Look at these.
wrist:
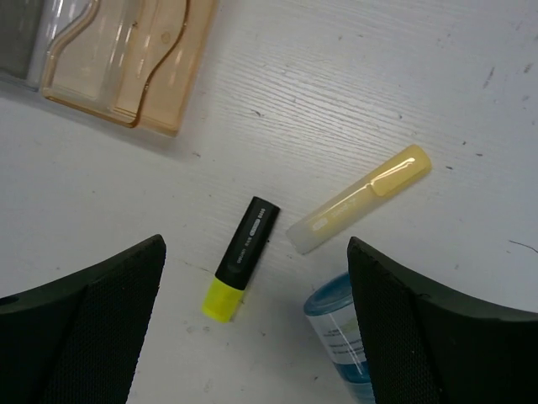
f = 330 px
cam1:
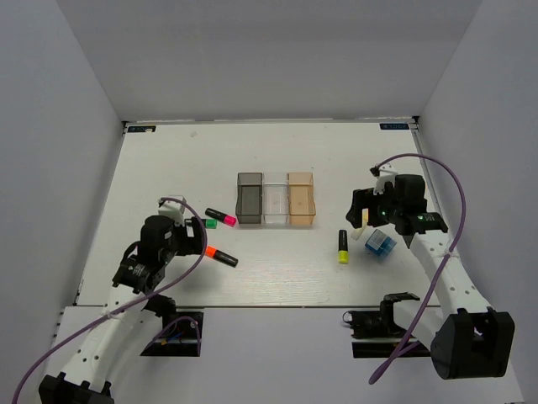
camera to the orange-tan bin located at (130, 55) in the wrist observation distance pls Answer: Around 28.6 cm
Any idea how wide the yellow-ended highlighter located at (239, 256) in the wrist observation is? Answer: Around 2.6 cm
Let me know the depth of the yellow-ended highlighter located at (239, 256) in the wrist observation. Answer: Around 26.1 cm
